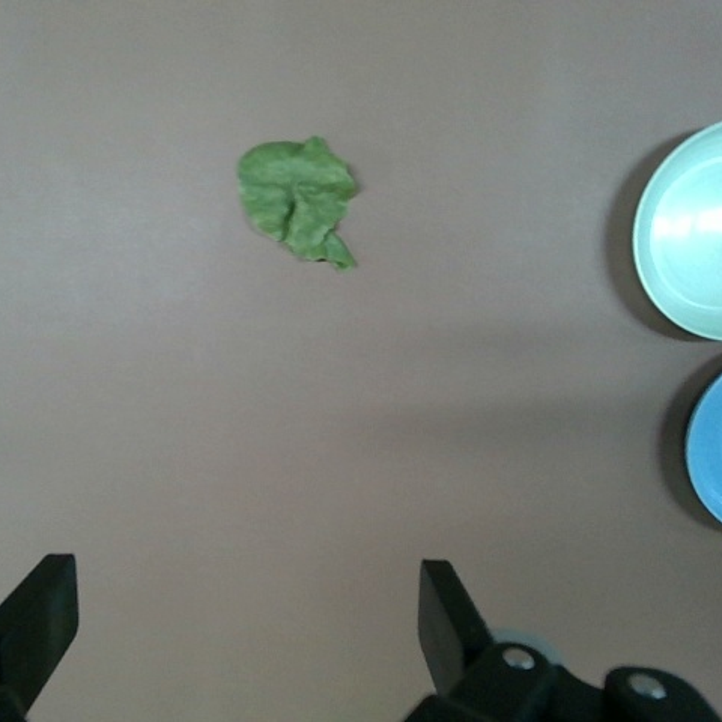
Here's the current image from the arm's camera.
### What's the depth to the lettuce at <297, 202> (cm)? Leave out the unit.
54.6

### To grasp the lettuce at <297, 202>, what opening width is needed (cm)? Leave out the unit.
10.2

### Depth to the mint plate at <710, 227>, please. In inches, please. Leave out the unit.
21.2

